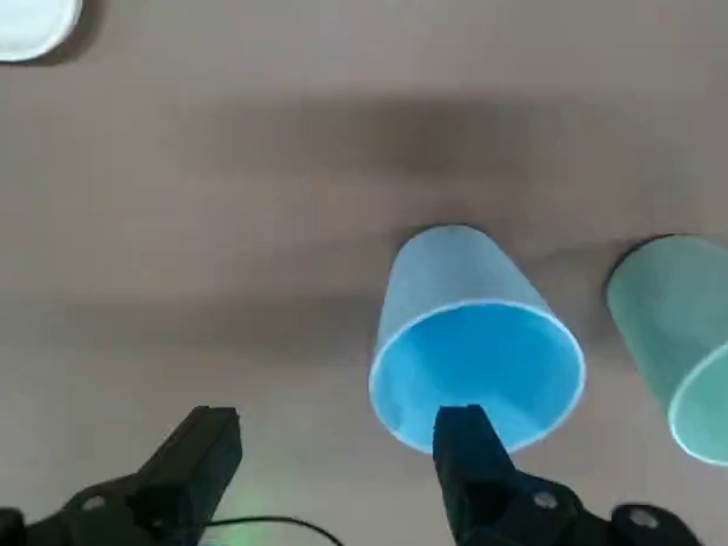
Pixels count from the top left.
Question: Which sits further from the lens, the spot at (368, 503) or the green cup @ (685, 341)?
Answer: The spot at (368, 503) is further.

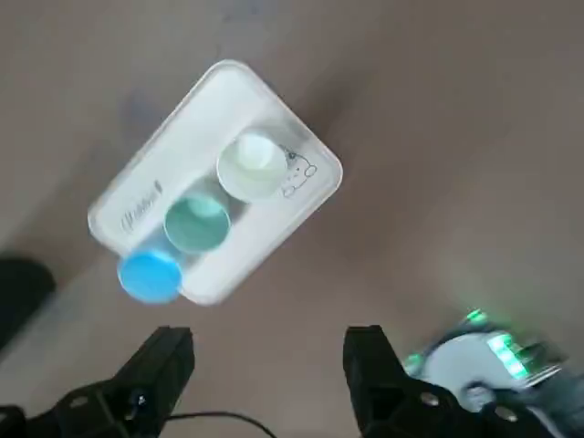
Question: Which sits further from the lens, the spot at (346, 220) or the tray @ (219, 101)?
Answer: The spot at (346, 220) is further.

